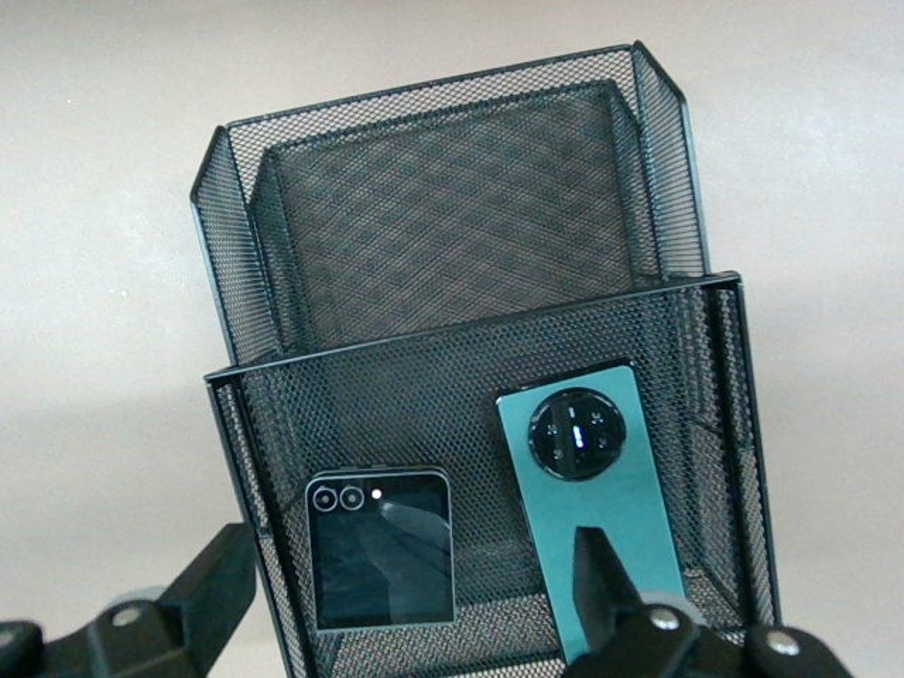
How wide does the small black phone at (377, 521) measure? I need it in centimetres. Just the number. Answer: 7.2
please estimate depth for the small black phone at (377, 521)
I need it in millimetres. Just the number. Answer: 272
